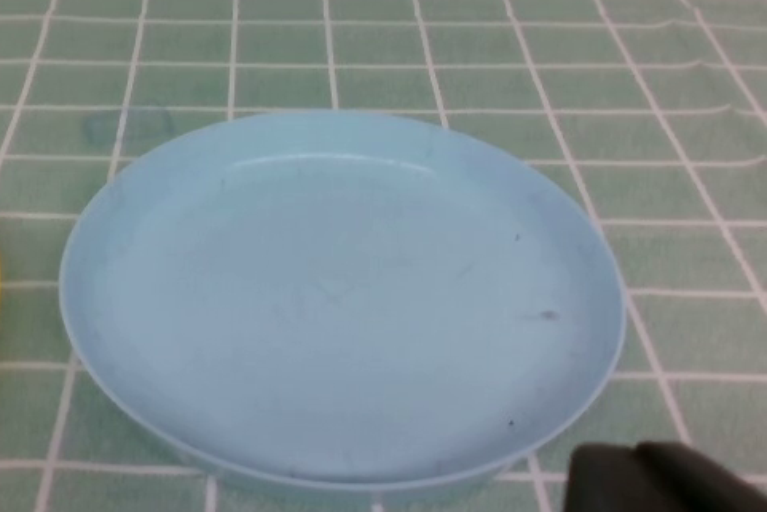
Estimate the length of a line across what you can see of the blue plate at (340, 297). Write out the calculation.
True span ≈ 18.7 cm
Opposite edges: (59, 268), (624, 337)
Span in the image = √((624 − 59)² + (337 − 268)²) = 569 px
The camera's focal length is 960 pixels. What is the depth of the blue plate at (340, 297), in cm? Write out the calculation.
Depth = focal length × true span ÷ span in the image = 960 × 18.7 ÷ 569 = 31.6 cm
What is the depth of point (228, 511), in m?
0.279
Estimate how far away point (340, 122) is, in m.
0.404
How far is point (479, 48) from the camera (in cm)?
46.6
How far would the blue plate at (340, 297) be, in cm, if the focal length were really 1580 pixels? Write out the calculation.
Depth = focal length × true span ÷ span in the image = 1580 × 18.7 ÷ 569 = 51.9 cm
